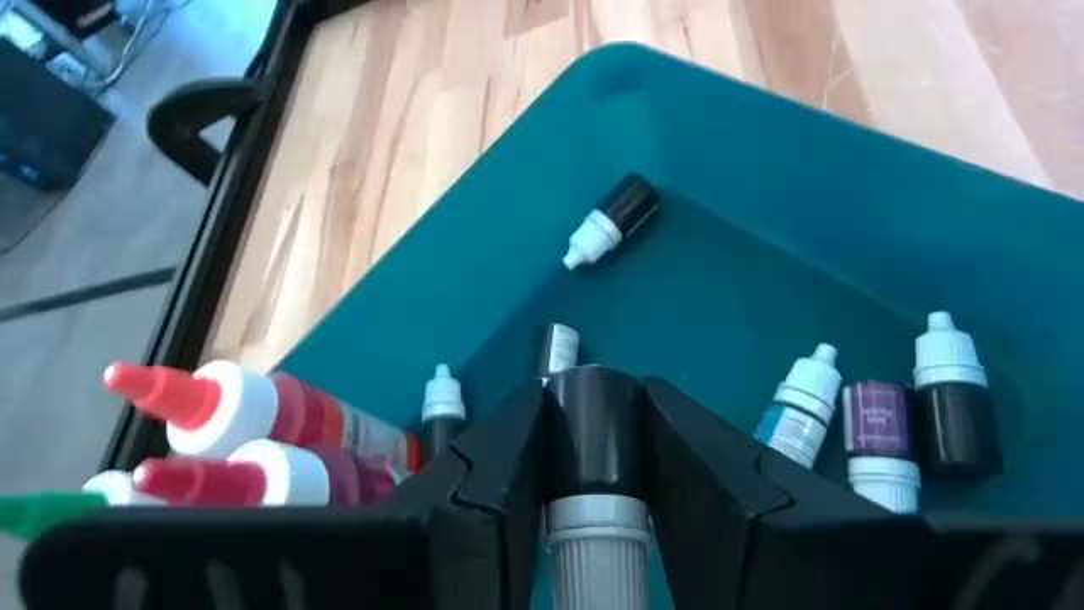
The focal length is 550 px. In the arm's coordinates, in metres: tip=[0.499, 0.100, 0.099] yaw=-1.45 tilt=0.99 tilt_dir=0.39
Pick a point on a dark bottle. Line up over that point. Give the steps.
Dark bottle: at (590, 431)
Going straight down, the gripper lands at: (596, 406)
Offset right in the picture ≈ 0.004 m
Offset up in the picture ≈ -0.011 m
Picture right, in the arm's axes = (cos(yaw), sin(yaw)) = (cos(-1.45), sin(-1.45)) = (0.121, -0.993)
Picture up, in the arm's axes = (-sin(yaw), cos(yaw)) = (0.993, 0.121)
Move = offset right × picture right + offset up × picture up = 0.004 × (0.121, -0.993) + (-0.011) × (0.993, 0.121) = (-0.010, -0.005) m
Goal = tip + move = (0.499, 0.100) + (-0.010, -0.005) = (0.489, 0.095) m
Length of the move = √((-0.010)² + (-0.005)²) = 0.011 m
Lined up already (within 0.02 m)? 0.011 < 0.02, so yes
